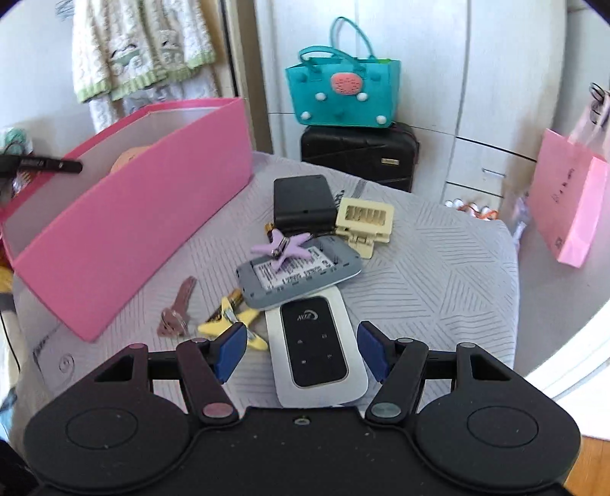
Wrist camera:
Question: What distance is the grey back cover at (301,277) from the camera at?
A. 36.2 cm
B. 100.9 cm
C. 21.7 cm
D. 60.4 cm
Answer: C

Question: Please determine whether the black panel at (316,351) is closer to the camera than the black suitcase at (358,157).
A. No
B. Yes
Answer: B

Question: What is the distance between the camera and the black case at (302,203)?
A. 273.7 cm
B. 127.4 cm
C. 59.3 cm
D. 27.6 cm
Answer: D

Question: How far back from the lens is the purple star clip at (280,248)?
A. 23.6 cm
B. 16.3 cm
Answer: A

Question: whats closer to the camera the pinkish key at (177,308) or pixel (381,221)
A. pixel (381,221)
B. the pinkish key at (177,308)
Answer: B

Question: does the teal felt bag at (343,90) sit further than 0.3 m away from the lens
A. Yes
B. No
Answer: A

